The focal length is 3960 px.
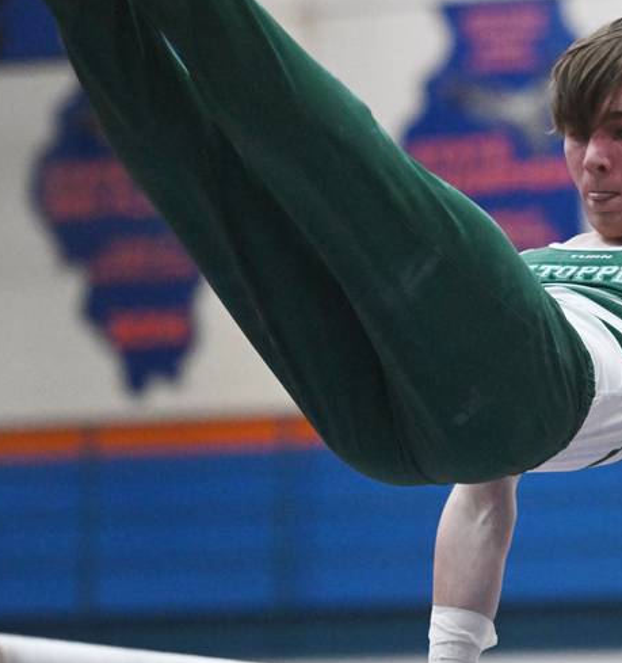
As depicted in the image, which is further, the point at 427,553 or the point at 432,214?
the point at 427,553

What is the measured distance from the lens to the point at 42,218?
15371mm

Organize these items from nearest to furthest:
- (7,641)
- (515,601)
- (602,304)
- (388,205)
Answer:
(7,641)
(388,205)
(602,304)
(515,601)

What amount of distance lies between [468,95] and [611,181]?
25.7 ft

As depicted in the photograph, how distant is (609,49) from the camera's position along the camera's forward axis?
6.69 m

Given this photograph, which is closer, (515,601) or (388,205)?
(388,205)

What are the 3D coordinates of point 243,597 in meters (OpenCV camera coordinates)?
(-0.25, 0.98, 14.58)

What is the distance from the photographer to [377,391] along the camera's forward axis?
20.1 feet

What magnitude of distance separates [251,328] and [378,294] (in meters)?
0.51

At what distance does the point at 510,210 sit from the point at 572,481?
1051 mm

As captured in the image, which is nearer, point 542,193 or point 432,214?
point 432,214

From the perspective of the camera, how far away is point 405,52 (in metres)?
14.8

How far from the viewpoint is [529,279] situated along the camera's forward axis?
5.86 m

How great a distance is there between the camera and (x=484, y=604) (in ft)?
23.0

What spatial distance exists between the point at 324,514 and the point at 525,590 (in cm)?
87

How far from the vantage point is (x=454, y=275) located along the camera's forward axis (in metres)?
5.66

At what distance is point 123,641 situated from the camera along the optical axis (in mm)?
14796

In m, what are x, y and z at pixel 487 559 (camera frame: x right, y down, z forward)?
(0.31, 0.40, 7.02)

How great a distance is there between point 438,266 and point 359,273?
4.6 inches

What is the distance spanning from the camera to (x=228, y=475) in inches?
577

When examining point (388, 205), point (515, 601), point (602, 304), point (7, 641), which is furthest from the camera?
point (515, 601)

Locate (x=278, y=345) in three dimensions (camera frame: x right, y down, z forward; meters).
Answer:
(-0.05, 0.02, 6.04)

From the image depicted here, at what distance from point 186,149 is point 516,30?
8927 mm
